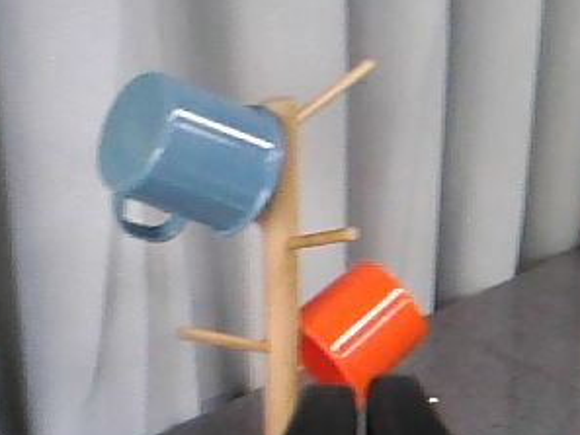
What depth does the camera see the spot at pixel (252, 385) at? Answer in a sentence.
That's 76.2 cm.
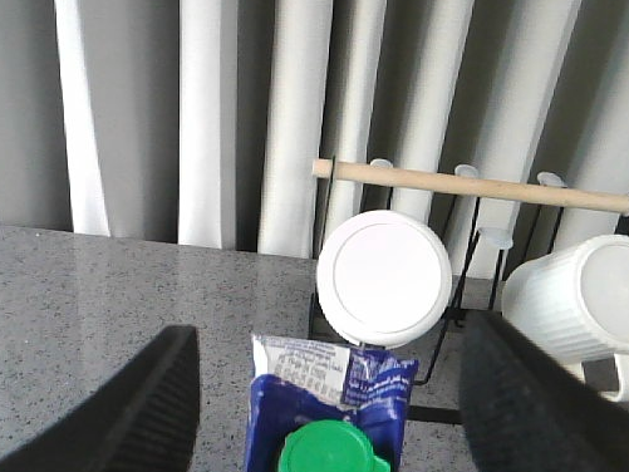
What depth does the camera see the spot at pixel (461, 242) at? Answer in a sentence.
That's 60.5 cm.
